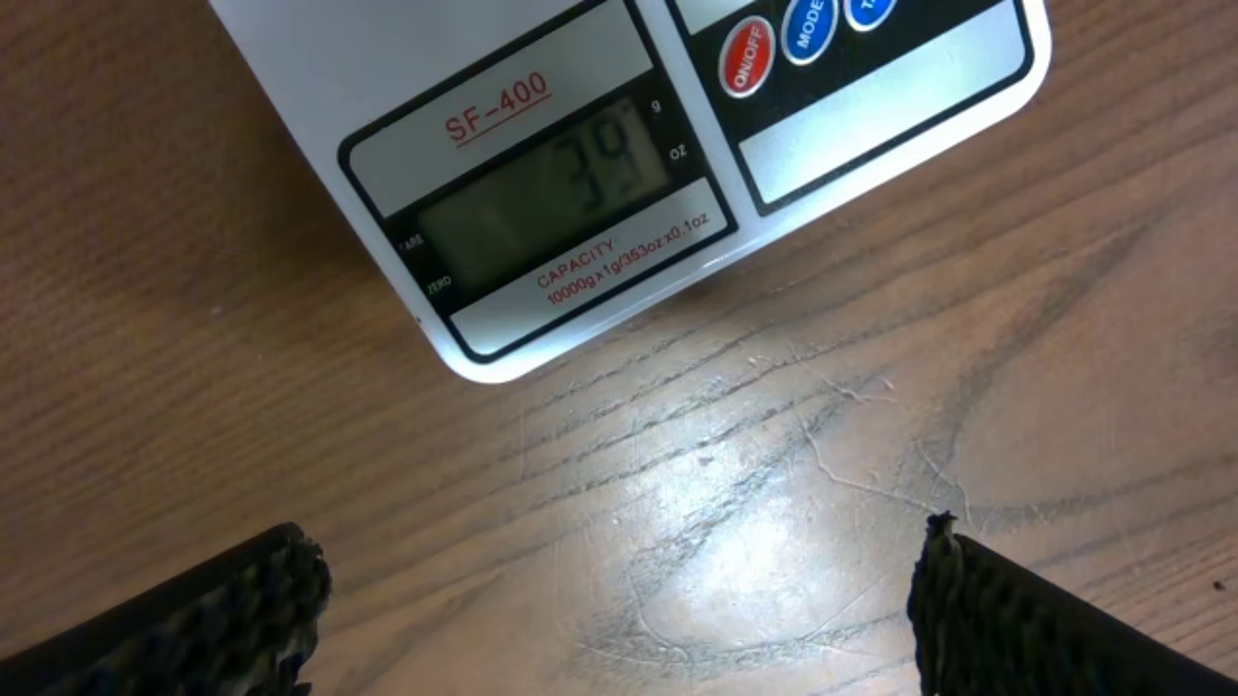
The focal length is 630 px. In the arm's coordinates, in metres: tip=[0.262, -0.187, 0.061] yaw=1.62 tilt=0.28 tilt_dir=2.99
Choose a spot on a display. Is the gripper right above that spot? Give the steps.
Display: at (517, 215)
Going straight down, the gripper lands at: (604, 424)
Gap right in the picture ≈ -0.019 m
Gap up in the picture ≈ 0.054 m
Picture right, in the arm's axes = (cos(yaw), sin(yaw)) = (cos(1.62), sin(1.62)) = (-0.049, 0.999)
Picture up, in the arm's axes = (-sin(yaw), cos(yaw)) = (-0.999, -0.049)
Move = gap right × picture right + gap up × picture up = -0.019 × (-0.049, 0.999) + 0.054 × (-0.999, -0.049) = (-0.053, -0.022) m
New position = tip + move = (0.262, -0.187) + (-0.053, -0.022) = (0.209, -0.209) m
Distance to move = √((-0.053)² + (-0.022)²) = 0.057 m
Lined up (within 0.02 m)? 0.057 ≥ 0.02, so no
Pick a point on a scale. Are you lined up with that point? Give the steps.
Scale: at (565, 147)
Going straight down, the gripper lands at: (604, 424)
Gap right in the picture ≈ -0.009 m
Gap up in the picture ≈ 0.068 m
Picture right, in the arm's axes = (cos(yaw), sin(yaw)) = (cos(1.62), sin(1.62)) = (-0.049, 0.999)
Picture up, in the arm's axes = (-sin(yaw), cos(yaw)) = (-0.999, -0.049)
Move = gap right × picture right + gap up × picture up = -0.009 × (-0.049, 0.999) + 0.068 × (-0.999, -0.049) = (-0.067, -0.012) m
New position = tip + move = (0.262, -0.187) + (-0.067, -0.012) = (0.195, -0.199) m
Distance to move = √((-0.067)² + (-0.012)²) = 0.068 m
Lined up (within 0.02 m)? 0.068 ≥ 0.02, so no
